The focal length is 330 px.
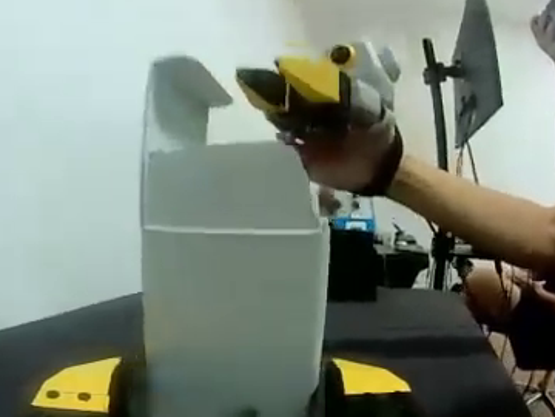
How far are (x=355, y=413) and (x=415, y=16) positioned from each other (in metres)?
2.86

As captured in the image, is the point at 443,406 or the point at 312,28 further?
the point at 312,28

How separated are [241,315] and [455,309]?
59.8cm

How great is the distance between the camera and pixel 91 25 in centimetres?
52.9

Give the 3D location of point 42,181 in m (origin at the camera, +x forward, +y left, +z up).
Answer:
(0.450, 0.392, 0.050)

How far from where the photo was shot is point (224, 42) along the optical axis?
3.526ft

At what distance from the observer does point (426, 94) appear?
7.311 feet

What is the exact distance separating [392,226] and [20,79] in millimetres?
2350

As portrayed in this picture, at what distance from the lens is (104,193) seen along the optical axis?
1.924 feet

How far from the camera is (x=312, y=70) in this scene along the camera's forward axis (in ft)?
0.59

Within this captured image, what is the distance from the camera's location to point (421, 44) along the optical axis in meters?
2.20

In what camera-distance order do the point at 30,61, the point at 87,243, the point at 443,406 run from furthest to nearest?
the point at 87,243, the point at 30,61, the point at 443,406

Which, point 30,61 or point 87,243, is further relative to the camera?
point 87,243

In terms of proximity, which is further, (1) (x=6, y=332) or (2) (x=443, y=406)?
(1) (x=6, y=332)

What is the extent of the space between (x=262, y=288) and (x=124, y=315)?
1.675ft

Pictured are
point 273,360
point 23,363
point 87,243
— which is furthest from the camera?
point 87,243

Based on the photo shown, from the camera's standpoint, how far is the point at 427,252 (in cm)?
119.7

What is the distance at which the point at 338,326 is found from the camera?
0.50m

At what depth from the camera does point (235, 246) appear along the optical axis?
85mm

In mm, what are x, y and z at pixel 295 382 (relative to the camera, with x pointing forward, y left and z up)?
(87, -7, -50)

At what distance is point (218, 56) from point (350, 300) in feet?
2.87

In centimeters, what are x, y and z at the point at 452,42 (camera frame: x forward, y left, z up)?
(212.1, -145.9, 129.8)

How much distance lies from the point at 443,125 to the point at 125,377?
1.02 metres
